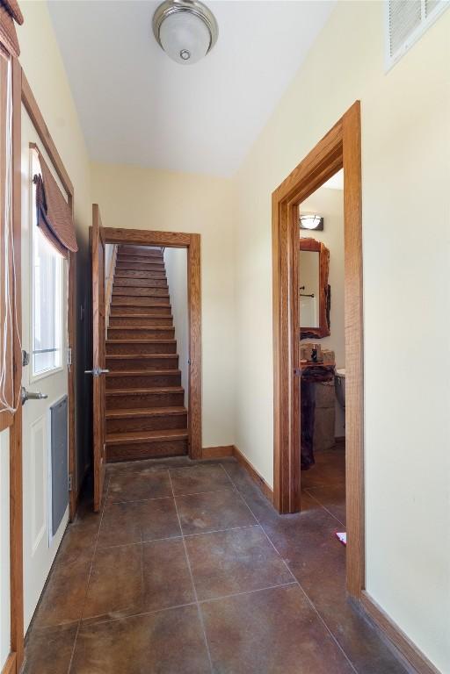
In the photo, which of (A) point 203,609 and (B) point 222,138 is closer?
(A) point 203,609

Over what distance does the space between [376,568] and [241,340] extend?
200 cm

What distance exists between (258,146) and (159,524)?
279cm

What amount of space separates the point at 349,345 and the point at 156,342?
3205 mm

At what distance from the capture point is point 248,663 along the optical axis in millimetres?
1201

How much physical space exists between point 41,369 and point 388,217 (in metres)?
1.71

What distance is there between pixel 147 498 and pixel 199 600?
1.05m

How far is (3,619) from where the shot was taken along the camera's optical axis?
1063 mm

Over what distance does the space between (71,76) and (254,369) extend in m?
2.28

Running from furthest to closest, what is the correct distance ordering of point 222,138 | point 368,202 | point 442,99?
point 222,138, point 368,202, point 442,99

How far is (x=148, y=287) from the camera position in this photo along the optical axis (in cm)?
546

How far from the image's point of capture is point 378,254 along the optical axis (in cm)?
132

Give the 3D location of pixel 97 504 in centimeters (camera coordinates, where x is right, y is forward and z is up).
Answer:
(-85, 222, -111)

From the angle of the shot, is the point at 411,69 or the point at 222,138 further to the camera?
the point at 222,138

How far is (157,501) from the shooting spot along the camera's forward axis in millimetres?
2381

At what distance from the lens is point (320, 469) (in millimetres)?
2904

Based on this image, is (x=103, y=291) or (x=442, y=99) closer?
(x=442, y=99)

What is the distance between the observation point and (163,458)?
3205mm

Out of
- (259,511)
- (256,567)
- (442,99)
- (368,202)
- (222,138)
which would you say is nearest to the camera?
(442,99)

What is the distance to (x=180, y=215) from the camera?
3.17m

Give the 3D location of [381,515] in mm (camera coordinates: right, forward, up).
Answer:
(609, 1302, -694)

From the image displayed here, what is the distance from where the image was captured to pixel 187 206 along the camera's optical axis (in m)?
3.19

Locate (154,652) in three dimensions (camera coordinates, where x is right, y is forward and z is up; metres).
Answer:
(-0.26, 1.24, -1.17)
